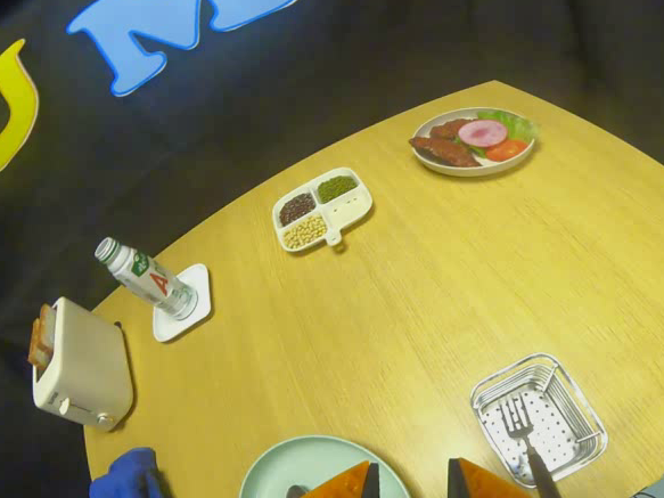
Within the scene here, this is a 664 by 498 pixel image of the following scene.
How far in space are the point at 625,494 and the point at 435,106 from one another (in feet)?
2.833

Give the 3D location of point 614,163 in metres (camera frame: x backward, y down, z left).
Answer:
(-0.471, -0.190, -0.438)

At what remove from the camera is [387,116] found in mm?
774

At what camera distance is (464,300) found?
1.323 feet

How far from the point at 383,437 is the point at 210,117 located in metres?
0.637

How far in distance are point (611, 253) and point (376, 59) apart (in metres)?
0.580

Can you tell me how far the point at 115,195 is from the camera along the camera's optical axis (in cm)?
63.9

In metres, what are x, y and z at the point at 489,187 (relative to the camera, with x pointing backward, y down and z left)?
(-0.528, -0.116, -0.231)

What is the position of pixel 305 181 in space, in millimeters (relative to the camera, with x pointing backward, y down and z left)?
(-728, -152, 55)

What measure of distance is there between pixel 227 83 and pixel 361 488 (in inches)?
26.57

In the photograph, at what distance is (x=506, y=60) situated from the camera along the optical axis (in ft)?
2.355

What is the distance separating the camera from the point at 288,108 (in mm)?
674

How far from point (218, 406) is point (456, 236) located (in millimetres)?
408

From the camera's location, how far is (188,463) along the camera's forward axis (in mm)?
391

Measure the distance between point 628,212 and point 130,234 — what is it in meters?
0.883

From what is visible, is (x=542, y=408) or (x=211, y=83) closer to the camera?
(x=542, y=408)

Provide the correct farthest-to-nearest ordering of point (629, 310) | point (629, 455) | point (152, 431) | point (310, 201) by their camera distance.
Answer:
point (310, 201) > point (152, 431) > point (629, 310) > point (629, 455)

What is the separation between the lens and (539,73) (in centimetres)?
75.0

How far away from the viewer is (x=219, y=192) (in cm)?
74.9

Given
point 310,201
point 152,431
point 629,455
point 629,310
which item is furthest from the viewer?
point 310,201

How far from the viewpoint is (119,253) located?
0.455 meters

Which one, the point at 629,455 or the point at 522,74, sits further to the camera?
the point at 522,74

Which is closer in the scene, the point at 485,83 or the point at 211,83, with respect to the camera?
the point at 211,83
